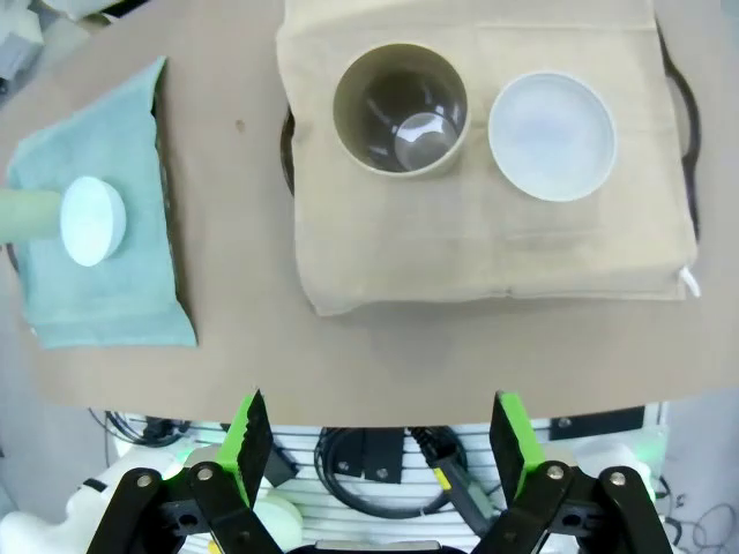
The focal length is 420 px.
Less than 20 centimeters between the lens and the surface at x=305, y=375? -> no
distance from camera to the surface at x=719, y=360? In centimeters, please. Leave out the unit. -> 35.7
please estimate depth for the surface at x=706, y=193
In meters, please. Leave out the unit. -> 0.334
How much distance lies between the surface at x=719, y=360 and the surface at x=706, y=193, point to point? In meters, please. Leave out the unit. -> 0.191
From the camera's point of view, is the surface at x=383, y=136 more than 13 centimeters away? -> yes
